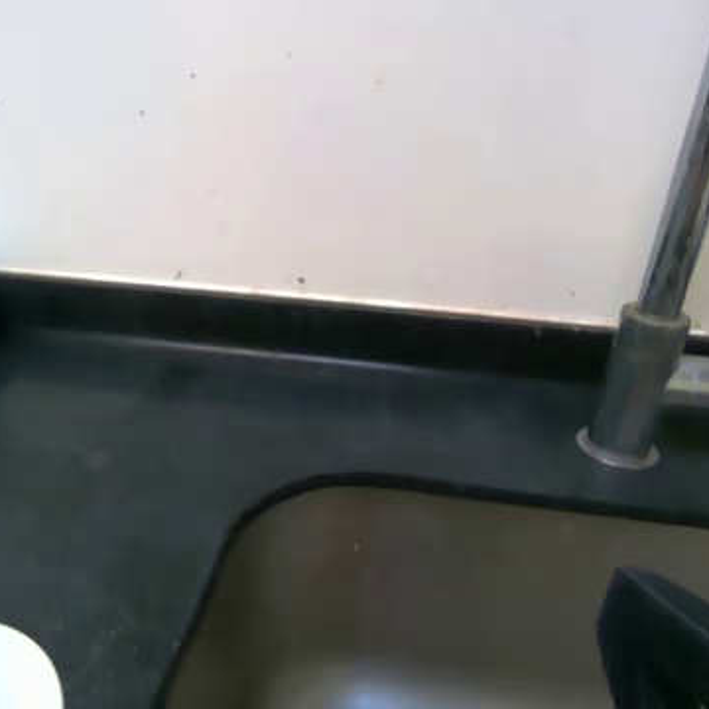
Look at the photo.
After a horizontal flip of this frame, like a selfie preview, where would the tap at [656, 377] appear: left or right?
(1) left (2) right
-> 1
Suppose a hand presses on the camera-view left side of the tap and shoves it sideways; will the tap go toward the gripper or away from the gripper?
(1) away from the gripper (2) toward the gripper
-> 1
